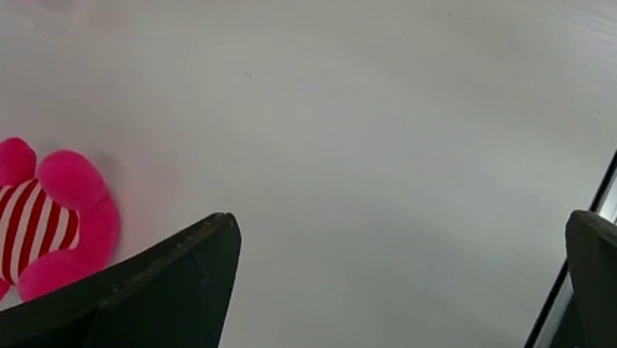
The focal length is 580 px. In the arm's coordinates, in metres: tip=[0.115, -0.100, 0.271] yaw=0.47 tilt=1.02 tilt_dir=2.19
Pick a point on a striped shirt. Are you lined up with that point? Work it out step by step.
Striped shirt: at (21, 226)
Going straight down, the gripper lands at: (493, 228)
Gap right in the picture ≈ -0.328 m
Gap up in the picture ≈ 0.003 m
Picture right, in the arm's axes = (cos(yaw), sin(yaw)) = (cos(0.47), sin(0.47)) = (0.892, 0.453)
Picture up, in the arm's axes = (-sin(yaw), cos(yaw)) = (-0.453, 0.892)
Move = gap right × picture right + gap up × picture up = -0.328 × (0.892, 0.453) + 0.003 × (-0.453, 0.892) = (-0.294, -0.146) m
New position = tip + move = (0.115, -0.100) + (-0.294, -0.146) = (-0.179, -0.246) m
Length of the move = √((-0.294)² + (-0.146)²) = 0.328 m
Lined up (within 0.02 m)? 0.328 ≥ 0.02, so no
